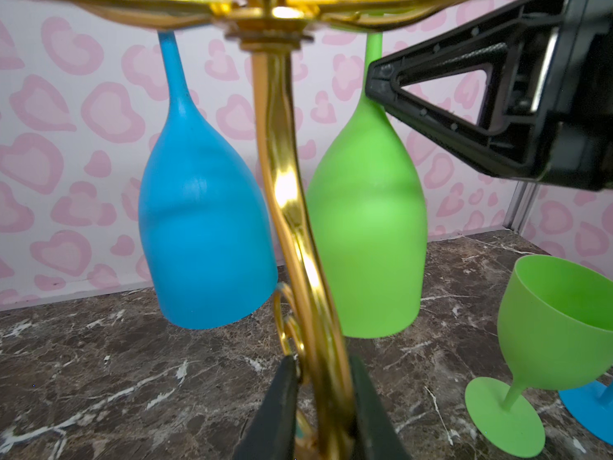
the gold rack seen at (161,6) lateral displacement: left: 0.034 meters
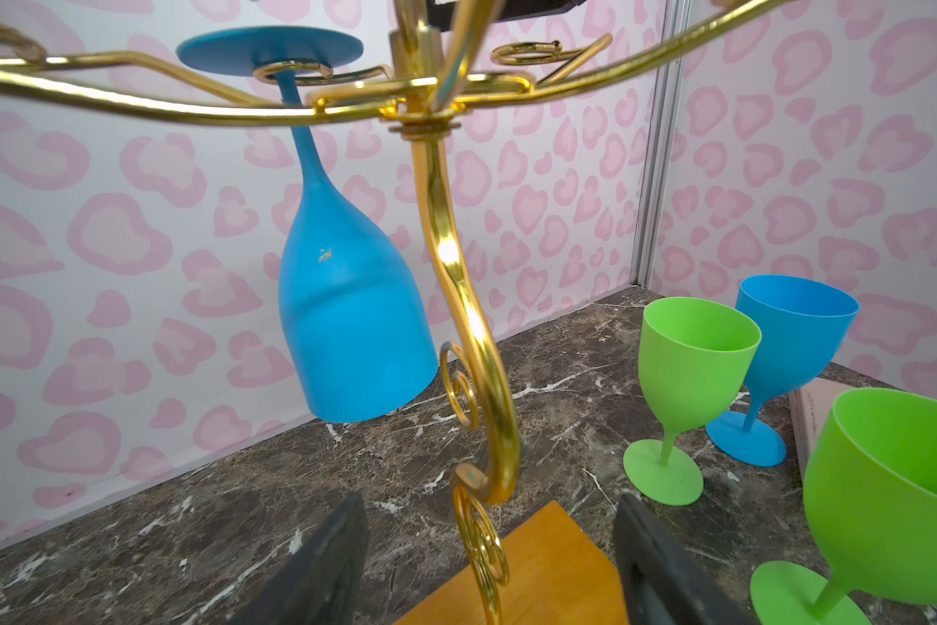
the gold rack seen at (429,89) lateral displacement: left: 0.012 meters
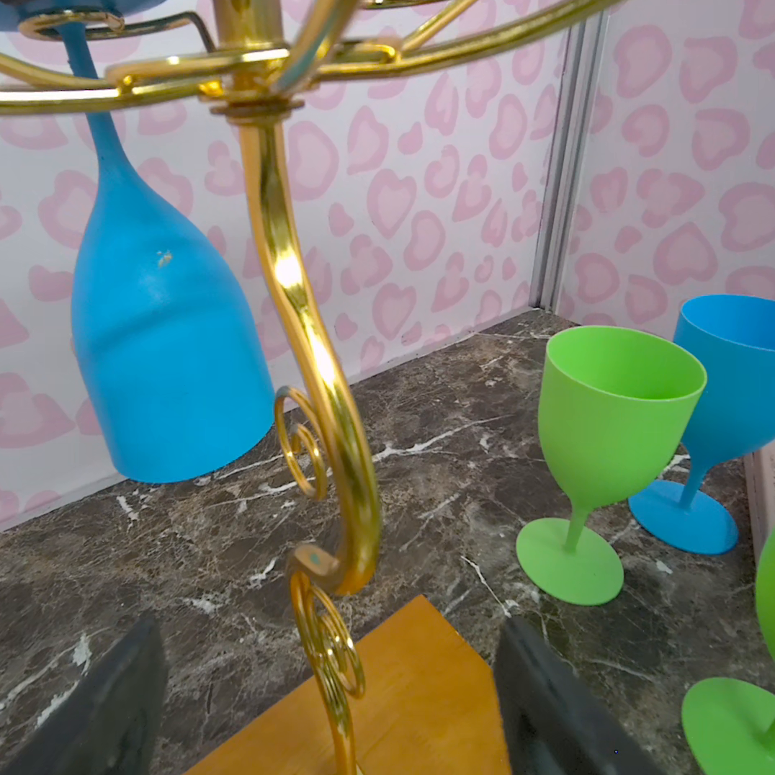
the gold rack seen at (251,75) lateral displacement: left: 0.012 meters
